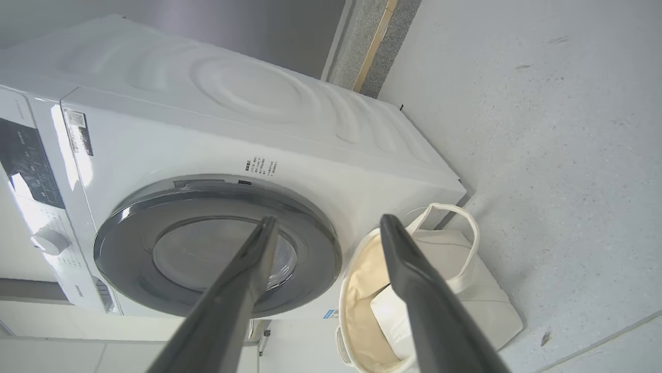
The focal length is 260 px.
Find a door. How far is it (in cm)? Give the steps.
Pixel: (119, 259)
Edges: (94, 248), (340, 248)
Size in the image = 340 - 94 = 246 px
Actual size ≈ 44.6 cm
Depth = focal length * actual size / size in the image = 260 * 44.6 / 246 = 47.1 cm
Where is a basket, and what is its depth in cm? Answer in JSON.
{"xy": [486, 296], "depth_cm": 42.0}
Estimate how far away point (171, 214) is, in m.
0.418
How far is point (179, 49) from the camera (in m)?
0.546
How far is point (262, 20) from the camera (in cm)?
106.4
